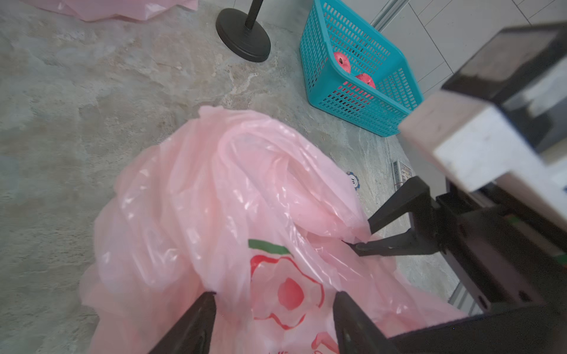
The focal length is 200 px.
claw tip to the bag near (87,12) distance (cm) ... 37
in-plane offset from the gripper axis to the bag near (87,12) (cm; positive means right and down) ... [-23, -16]
